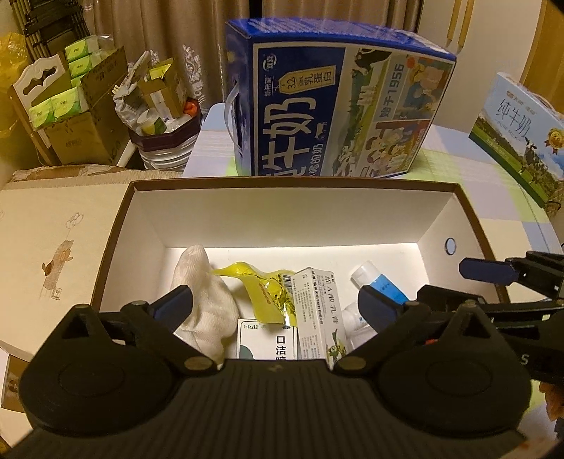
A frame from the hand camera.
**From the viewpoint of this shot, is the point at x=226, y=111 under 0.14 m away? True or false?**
false

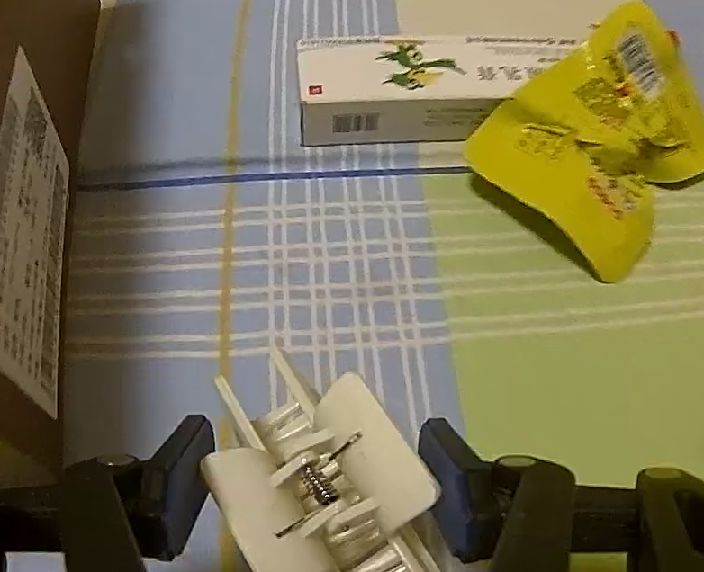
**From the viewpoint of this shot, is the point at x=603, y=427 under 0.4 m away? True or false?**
true

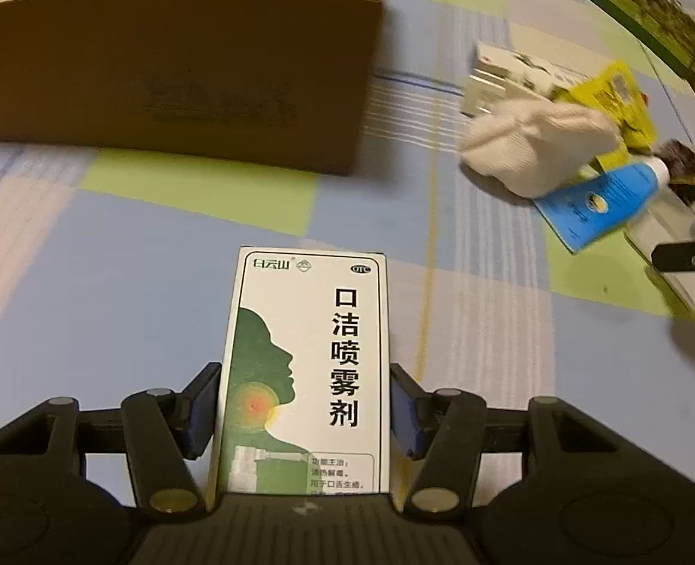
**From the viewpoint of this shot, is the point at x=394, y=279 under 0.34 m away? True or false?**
true

